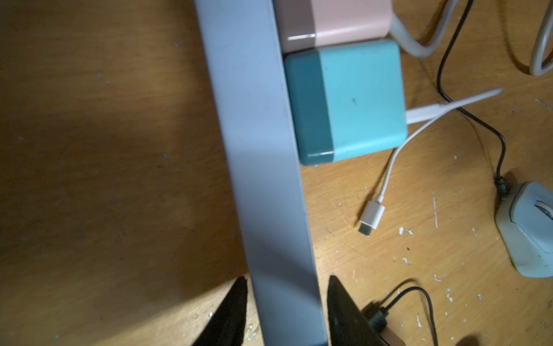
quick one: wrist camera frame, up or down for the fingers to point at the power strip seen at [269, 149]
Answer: up
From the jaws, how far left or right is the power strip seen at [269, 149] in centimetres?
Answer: left 0.5
